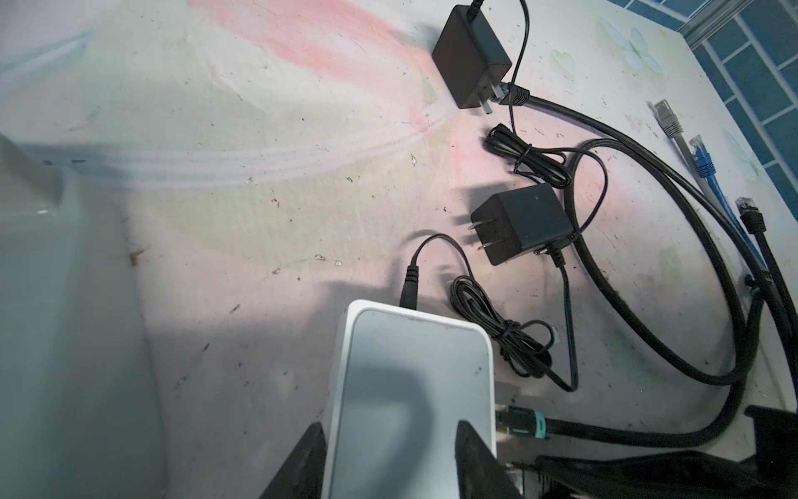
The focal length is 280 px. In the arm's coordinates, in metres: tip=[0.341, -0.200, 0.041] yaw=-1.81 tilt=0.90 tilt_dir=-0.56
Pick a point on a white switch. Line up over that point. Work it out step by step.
White switch: pixel (410, 389)
Where the gripper would land: (381, 433)
Offset right in the picture ≈ 0.012 m
Offset up in the picture ≈ 0.013 m
Picture right, in the arm's axes = (cos(yaw), sin(yaw)) = (cos(-1.81), sin(-1.81)) = (-0.237, -0.972)
Picture up, in the arm's axes = (-sin(yaw), cos(yaw)) = (0.972, -0.237)
Move = offset right * picture right + offset up * picture up = 0.012 * (-0.237, -0.972) + 0.013 * (0.972, -0.237) = (0.010, -0.015) m
Goal = tip + move = (0.341, -0.200) + (0.010, -0.015) = (0.351, -0.215) m
Distance to move = sqrt(0.010^2 + (-0.015)^2) = 0.018 m
Lined up to begin with (within 0.02 m)? 0.018 < 0.02, so yes
